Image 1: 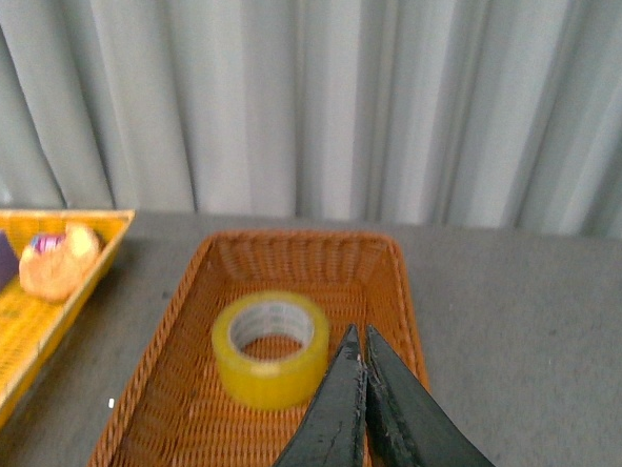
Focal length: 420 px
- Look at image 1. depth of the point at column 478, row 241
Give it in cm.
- Maybe 66 centimetres.
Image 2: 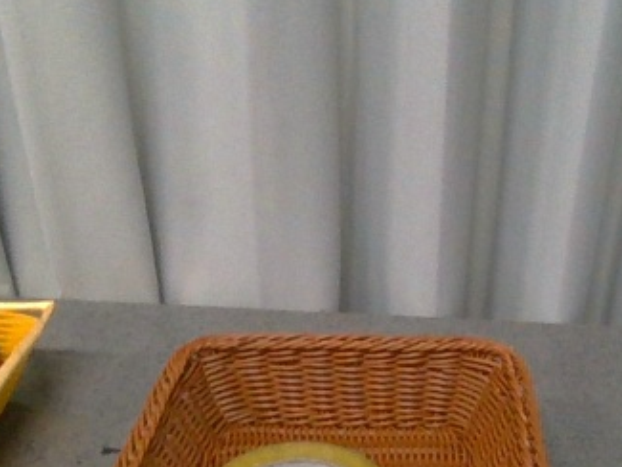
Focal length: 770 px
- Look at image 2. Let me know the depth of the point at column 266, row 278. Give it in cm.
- Depth: 72 centimetres.
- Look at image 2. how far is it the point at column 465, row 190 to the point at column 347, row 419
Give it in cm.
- About 25 centimetres, straight-line.
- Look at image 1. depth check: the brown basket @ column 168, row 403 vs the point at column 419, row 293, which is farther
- That's the point at column 419, row 293.
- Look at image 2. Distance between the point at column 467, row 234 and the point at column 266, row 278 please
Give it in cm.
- They're about 19 centimetres apart.
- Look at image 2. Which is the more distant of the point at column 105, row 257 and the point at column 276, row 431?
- Looks like the point at column 105, row 257.
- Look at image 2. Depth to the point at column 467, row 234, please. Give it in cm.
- The point at column 467, row 234 sits about 71 centimetres away.
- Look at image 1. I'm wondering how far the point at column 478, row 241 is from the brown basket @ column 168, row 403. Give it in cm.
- Best guess: 51 centimetres.
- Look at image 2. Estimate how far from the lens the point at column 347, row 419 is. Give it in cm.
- Approximately 54 centimetres.
